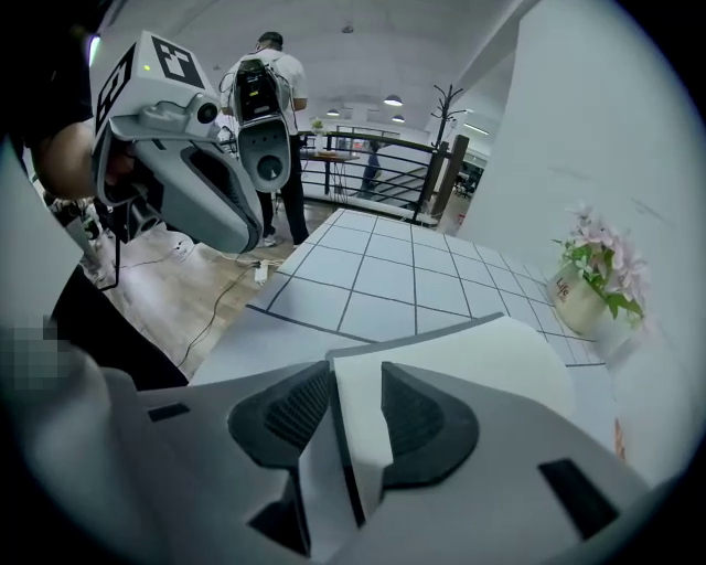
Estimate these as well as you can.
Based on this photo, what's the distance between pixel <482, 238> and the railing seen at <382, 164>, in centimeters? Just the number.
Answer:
192.0
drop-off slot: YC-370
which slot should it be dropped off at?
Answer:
slot YC-370
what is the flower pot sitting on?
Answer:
the flower pot is sitting on the white tiled surface next to the wall.
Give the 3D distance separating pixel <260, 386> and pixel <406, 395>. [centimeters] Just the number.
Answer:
7.3
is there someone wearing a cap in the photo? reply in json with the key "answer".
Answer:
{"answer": "yes"}
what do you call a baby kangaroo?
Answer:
a joey
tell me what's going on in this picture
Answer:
a fisheye view past a gripper's two black fingertips shows a white tiled table with a potted plant, another grey gripper device held up on the left, and a person standing with their back turned in a large room.
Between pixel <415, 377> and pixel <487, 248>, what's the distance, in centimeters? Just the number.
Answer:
34.7
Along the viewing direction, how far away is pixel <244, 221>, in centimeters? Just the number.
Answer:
9.2
